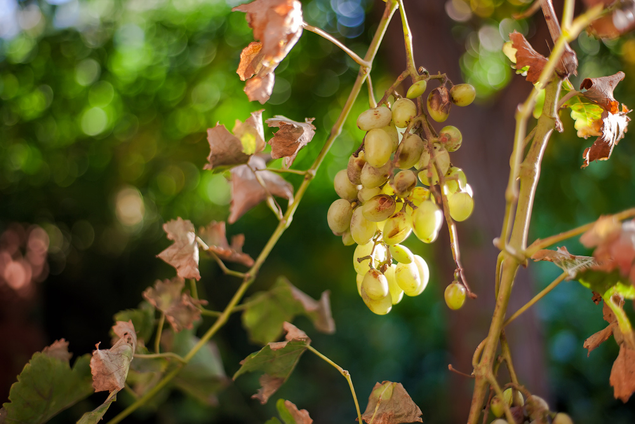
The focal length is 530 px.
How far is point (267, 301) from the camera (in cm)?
46.5
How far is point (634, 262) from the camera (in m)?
0.209
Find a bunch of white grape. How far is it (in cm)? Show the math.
Position in the image: (397, 201)
Edge pixels: (382, 313), (414, 84)
Span in the image = √((414 - 382)² + (313 - 84)²) = 231 px
True span ≈ 12.1 cm
Depth = focal length × true span / span in the image = 530 × 12.1 / 231 = 27.8 cm
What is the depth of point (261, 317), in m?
0.467
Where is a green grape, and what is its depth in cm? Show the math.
Position in the image: (427, 221)
Edge pixels: (424, 242), (430, 200)
Span in the image = √((430 - 424)² + (242 - 200)²) = 42 px
True span ≈ 2.1 cm
Depth = focal length × true span / span in the image = 530 × 2.1 / 42 = 26.5 cm
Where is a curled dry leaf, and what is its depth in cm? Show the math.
Position in the image: (114, 360)
Edge pixels: (100, 391), (131, 321)
Span in the image = √((131 - 100)² + (391 - 321)²) = 77 px
True span ≈ 4.3 cm
Depth = focal length × true span / span in the image = 530 × 4.3 / 77 = 29.6 cm
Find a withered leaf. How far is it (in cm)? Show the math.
Position in the image: (275, 361)
Edge pixels: (251, 396), (303, 331)
Span in the image = √((303 - 251)² + (396 - 331)²) = 83 px
True span ≈ 5.0 cm
Depth = focal length × true span / span in the image = 530 × 5.0 / 83 = 31.9 cm
